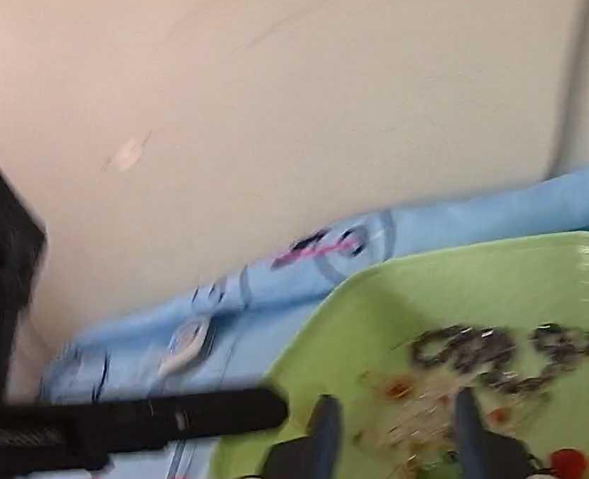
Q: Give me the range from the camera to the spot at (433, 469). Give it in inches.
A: 6.7 in
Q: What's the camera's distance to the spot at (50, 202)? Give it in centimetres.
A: 55.0 cm
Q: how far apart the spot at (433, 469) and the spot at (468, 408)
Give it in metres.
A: 0.093 m
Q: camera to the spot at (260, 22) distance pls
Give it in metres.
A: 0.328 m
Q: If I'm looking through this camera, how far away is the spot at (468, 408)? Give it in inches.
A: 4.0 in
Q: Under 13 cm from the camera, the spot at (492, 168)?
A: No
